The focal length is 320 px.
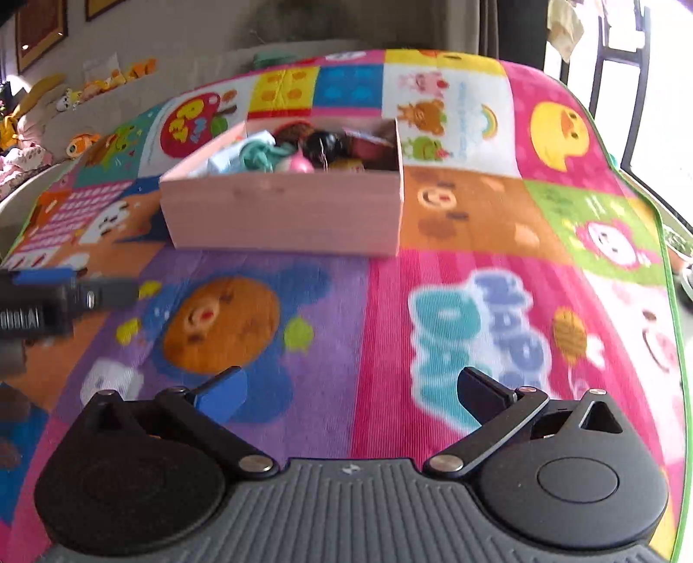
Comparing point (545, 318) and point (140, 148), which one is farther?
point (140, 148)

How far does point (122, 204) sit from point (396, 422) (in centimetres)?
43.9

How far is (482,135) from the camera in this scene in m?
0.39

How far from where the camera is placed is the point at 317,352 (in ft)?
0.60

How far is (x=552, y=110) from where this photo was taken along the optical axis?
1.230 feet

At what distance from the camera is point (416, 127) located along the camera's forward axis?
1.308 feet

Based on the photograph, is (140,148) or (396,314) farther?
(140,148)

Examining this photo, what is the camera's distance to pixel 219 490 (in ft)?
0.15

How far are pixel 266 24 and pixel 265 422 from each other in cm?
129.7

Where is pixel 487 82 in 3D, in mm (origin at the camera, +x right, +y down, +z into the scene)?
(206, -318, 383)

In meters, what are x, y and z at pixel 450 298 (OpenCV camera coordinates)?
(0.067, 0.004, 0.213)

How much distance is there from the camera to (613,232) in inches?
11.85

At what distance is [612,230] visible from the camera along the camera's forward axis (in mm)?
304

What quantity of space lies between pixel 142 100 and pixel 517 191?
4.603ft

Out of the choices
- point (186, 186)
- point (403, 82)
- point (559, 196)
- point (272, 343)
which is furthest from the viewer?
point (403, 82)

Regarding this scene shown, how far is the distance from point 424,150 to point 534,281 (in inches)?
10.31

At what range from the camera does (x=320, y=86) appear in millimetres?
404

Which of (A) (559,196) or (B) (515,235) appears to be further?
(A) (559,196)

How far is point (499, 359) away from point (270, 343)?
13.7cm

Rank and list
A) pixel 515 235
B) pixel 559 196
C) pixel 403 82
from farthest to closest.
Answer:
pixel 403 82, pixel 559 196, pixel 515 235

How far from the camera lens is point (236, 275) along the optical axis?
23.4 centimetres

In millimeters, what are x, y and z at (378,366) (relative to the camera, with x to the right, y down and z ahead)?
(15, 40, 175)

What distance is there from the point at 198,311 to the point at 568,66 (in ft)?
12.64
